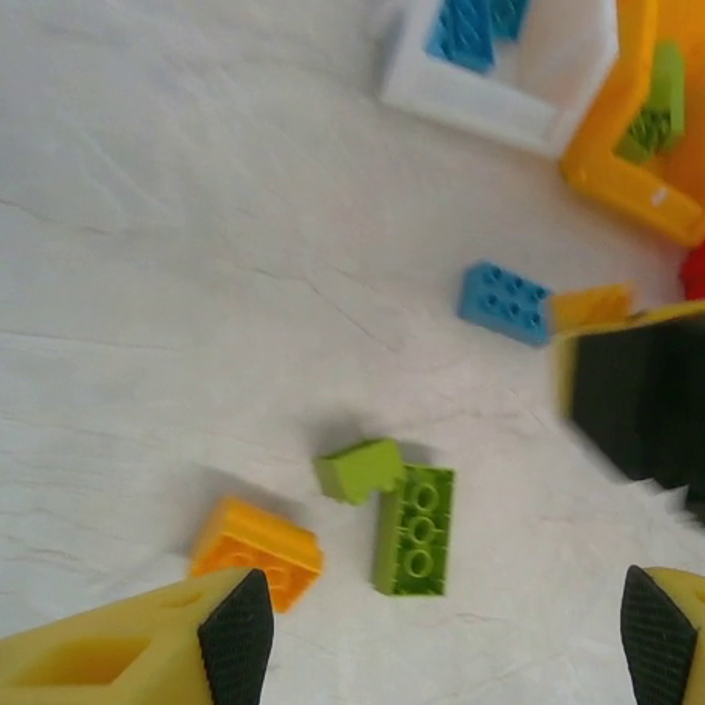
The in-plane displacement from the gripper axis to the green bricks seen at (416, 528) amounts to 0.013 m left and 0.134 m down.
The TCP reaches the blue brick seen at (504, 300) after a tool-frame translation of 0.035 m right, 0.044 m down and 0.261 m forward.
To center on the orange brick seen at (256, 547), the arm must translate left.
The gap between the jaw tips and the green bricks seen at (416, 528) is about 0.219 m.
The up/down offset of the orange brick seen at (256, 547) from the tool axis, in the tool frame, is 0.099 m down.
